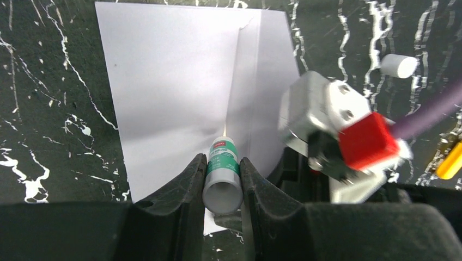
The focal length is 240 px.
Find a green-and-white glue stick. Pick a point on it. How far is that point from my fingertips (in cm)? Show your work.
Where the fingertips would meet: pixel (223, 160), depth ≈ 14.9 cm
Green-and-white glue stick: pixel (222, 176), depth ≈ 11.1 cm
Ahead = object depth − fingertip depth = 11.1 − 14.9 = -3.8 cm
Right of the fingertips ≈ 0.0 cm
Down from the fingertips ≈ 0.3 cm
Distance = √(ahead² + right² + down²) = √((-3.8)² + 0.0² + 0.3²) = 3.8 cm
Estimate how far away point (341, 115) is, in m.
0.112
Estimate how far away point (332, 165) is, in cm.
11.3
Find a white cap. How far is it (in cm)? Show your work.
Position in the image: (399, 65)
Edges: (396, 77), (400, 55)
Span in the image = √((400 − 396)² + (77 − 55)²) = 22 px
Real span ≈ 2.0 cm
Distance = focal length × real span ÷ span in the image = 240 × 2.0 ÷ 22 = 21.8 cm
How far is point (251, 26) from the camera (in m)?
0.177
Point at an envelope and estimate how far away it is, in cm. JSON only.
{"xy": [174, 92], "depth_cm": 17.9}
